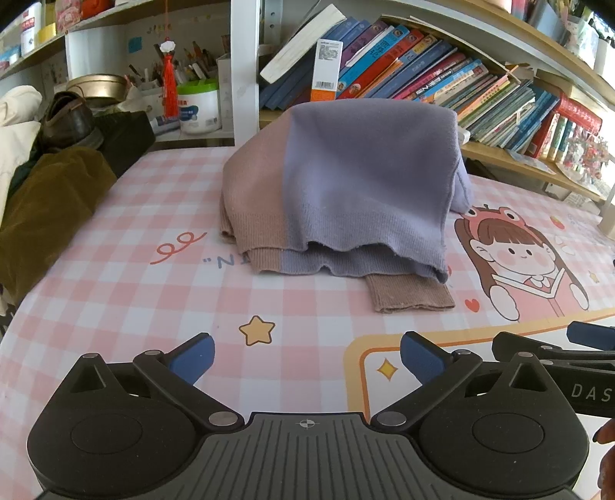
What is the depth value of the surface at (87, 235)? Measure in centimetres. Answer in a sentence.
Answer: The range from the camera to the surface at (87, 235) is 26.2 centimeters.
Estimate the camera's range to the surface at (502, 139). Measure in centimetres. Answer in a sentence.
Answer: The z-distance from the camera to the surface at (502, 139) is 48.1 centimeters.
What depth would a depth sensor at the camera report for the surface at (494, 399)? Measure in centimetres. Answer in a sentence.
Answer: Measured from the camera, the surface at (494, 399) is 5.6 centimeters away.
Is the separation between the surface at (236, 358) and the camera under 30 centimeters?
Answer: Yes
